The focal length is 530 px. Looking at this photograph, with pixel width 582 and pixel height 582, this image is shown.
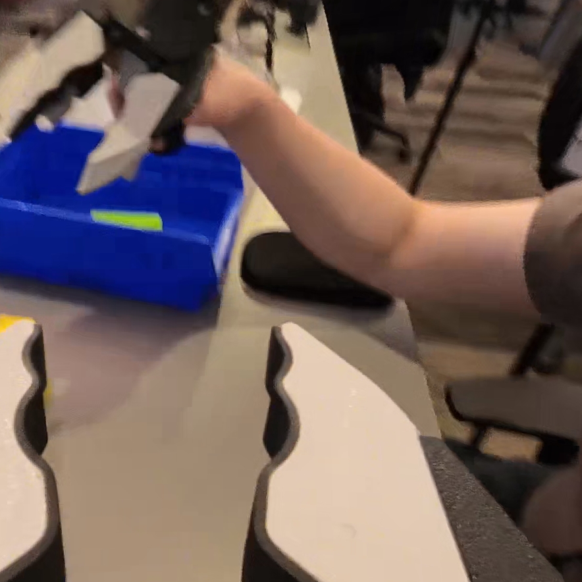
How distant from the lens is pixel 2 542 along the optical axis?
0.060m

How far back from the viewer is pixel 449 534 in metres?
0.077

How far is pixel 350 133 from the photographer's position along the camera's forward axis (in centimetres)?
113.5

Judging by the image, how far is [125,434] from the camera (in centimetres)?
43.8

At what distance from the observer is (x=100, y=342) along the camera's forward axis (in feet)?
1.702

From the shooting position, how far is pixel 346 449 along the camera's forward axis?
90 millimetres

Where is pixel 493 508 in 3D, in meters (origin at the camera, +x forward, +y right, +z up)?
(0.084, 0.028, -0.033)

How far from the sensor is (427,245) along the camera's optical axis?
57.6 cm

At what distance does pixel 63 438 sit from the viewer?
41.7 centimetres

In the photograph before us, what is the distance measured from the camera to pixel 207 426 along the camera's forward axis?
46.8 centimetres
